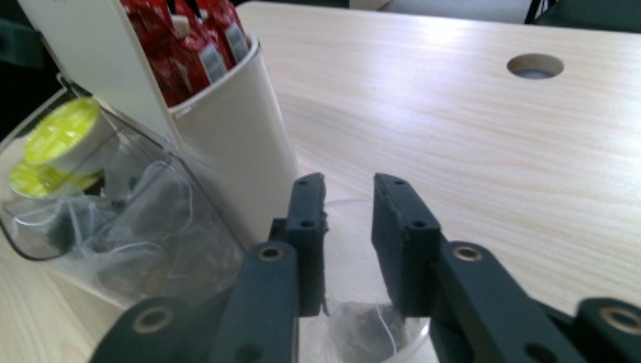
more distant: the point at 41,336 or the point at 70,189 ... The point at 41,336.
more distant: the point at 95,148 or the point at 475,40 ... The point at 475,40.
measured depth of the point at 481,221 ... 230 millimeters.
